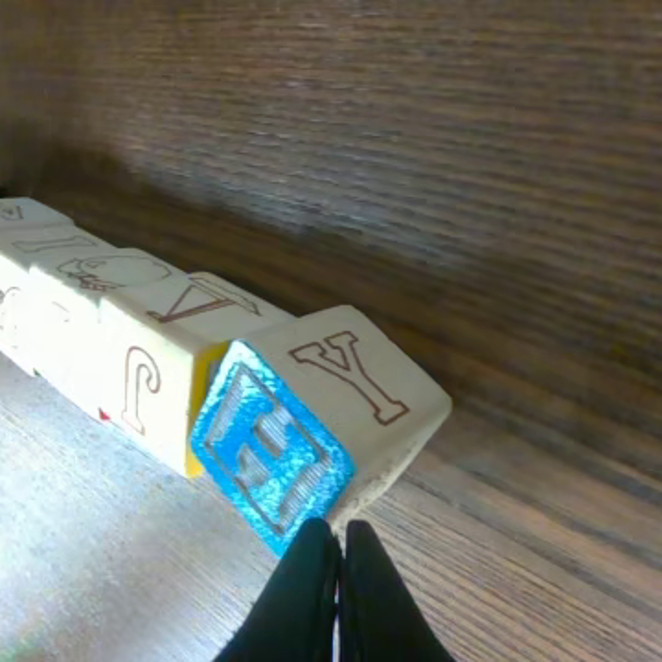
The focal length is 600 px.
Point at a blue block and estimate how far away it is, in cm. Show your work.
Pixel: (271, 453)
Opposite edges: (209, 387), (323, 515)
Size in pixels = √((323 − 209)² + (515 − 387)²) = 171 px
True size ≈ 3.0 cm
Depth = focal length × true size / size in pixels = 600 × 3.0 / 171 = 10.5 cm
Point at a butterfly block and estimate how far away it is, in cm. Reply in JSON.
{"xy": [324, 412], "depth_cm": 9.3}
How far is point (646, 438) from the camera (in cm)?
9.2
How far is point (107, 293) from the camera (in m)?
0.125
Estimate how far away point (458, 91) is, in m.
0.098
